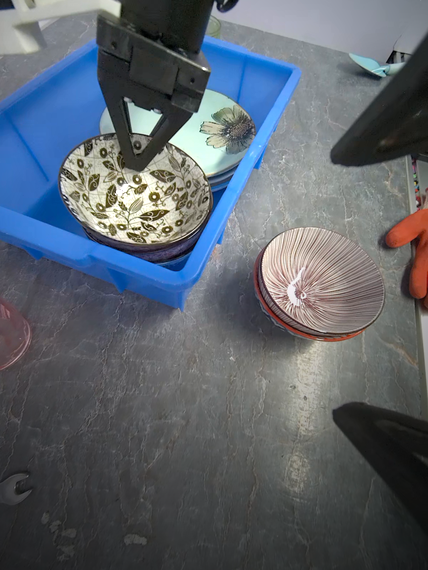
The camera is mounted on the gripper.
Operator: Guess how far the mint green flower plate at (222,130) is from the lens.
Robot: 36 cm
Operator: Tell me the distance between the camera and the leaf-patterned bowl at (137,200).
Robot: 26 cm
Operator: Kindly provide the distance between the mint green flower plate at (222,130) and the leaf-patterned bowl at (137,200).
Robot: 20 cm
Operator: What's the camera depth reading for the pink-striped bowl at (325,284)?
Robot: 27 cm
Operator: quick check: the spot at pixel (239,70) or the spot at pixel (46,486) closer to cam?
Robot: the spot at pixel (46,486)
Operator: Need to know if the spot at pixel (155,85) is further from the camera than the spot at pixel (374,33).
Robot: no
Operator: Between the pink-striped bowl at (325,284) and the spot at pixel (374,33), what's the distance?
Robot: 72 cm
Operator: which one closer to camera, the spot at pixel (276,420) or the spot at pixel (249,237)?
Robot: the spot at pixel (276,420)
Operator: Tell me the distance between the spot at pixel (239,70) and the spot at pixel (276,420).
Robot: 46 cm
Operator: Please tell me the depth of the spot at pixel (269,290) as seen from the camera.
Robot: 25 cm
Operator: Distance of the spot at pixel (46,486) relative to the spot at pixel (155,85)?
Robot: 32 cm
